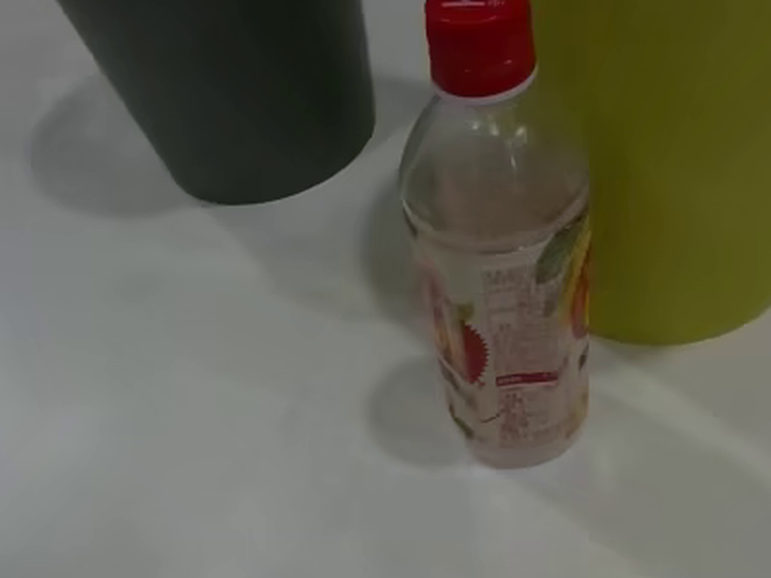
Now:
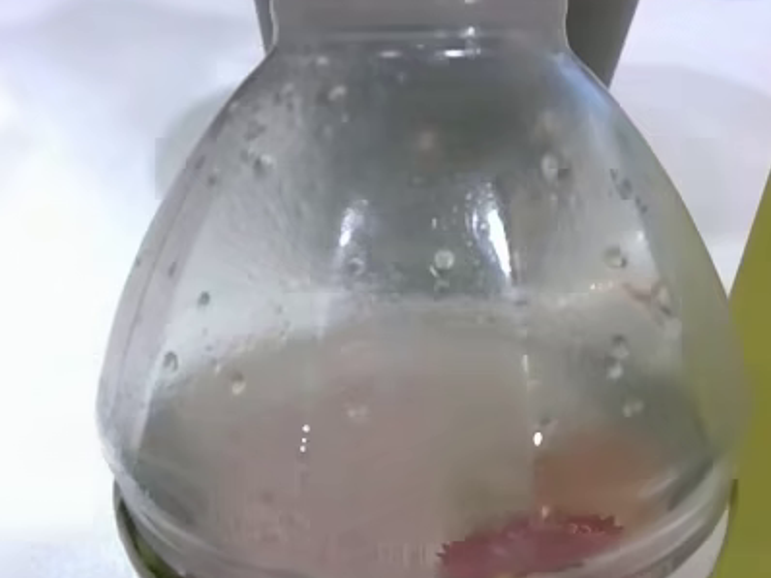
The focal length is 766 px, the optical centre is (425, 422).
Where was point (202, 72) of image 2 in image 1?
[37, 93]
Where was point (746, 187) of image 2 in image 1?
hidden
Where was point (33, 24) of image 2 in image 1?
out of view
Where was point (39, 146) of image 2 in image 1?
out of view
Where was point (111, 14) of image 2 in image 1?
out of view
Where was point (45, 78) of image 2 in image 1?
out of view
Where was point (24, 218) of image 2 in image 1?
out of view
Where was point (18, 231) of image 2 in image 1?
out of view
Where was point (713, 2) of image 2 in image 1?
out of view
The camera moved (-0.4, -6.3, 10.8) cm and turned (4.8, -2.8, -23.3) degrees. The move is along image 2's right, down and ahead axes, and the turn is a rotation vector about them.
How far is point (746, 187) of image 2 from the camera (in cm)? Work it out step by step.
In image 1: hidden, so can't triangulate
Estimated depth ≈ 50.0 cm
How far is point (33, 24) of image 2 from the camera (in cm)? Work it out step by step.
In image 1: out of view, so can't triangulate
Estimated depth ≈ 60.1 cm
